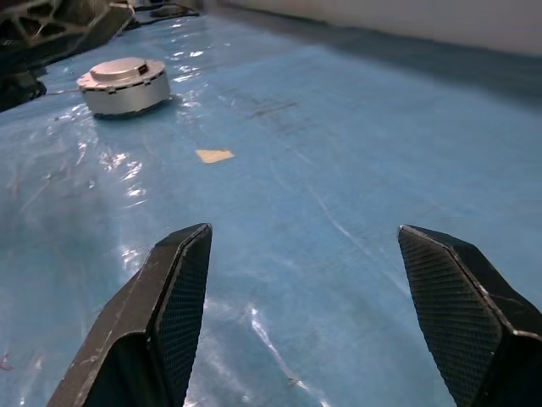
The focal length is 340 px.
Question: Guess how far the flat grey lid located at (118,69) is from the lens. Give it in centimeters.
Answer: About 34.4 cm

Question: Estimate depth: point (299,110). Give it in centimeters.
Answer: About 34.0 cm

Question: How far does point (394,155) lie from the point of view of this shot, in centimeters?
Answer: About 25.6 cm

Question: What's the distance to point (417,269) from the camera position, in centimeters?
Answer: About 9.2 cm

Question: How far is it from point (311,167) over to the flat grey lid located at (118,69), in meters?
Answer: About 0.236 m

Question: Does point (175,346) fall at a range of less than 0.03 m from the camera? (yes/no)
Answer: No

